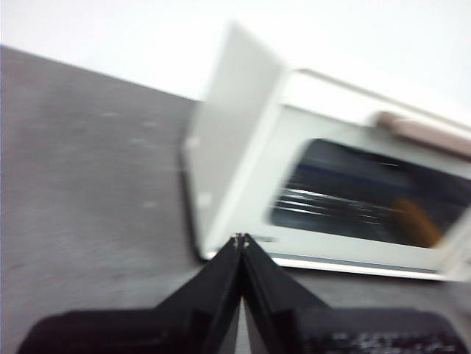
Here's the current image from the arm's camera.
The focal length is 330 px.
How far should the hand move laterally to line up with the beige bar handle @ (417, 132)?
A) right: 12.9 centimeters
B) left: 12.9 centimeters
A
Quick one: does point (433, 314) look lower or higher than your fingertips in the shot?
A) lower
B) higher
A
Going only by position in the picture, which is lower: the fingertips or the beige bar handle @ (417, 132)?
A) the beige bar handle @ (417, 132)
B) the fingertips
B
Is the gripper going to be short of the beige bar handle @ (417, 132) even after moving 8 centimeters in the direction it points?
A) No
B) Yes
B
